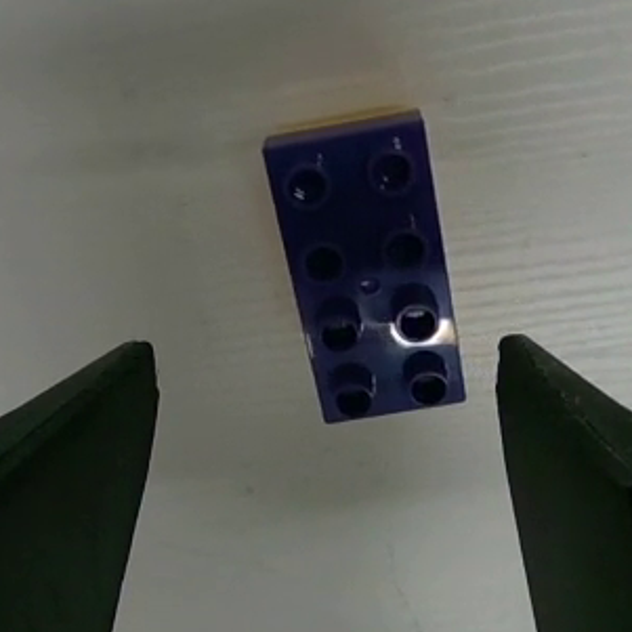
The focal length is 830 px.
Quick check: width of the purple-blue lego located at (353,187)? The width across the purple-blue lego located at (353,187) works out to 30 millimeters.
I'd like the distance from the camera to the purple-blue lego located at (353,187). From where the picture was taken, the purple-blue lego located at (353,187) is about 160 millimeters away.
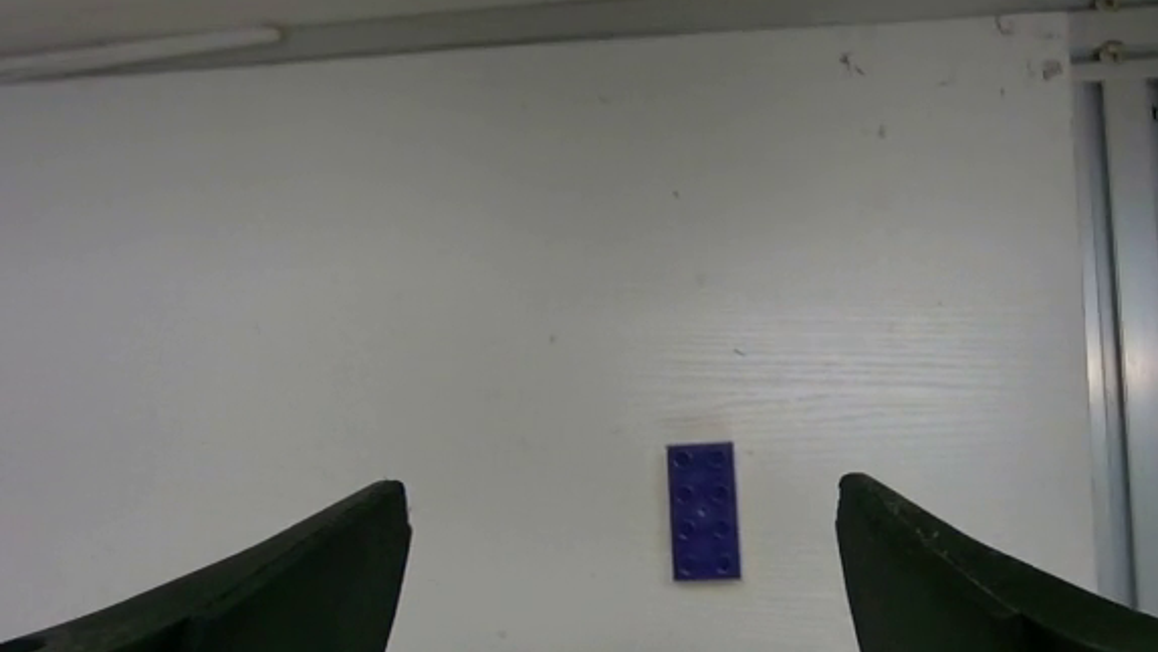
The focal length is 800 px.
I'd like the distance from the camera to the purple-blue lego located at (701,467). From where the picture was taken, the purple-blue lego located at (701,467) is about 368 millimeters away.
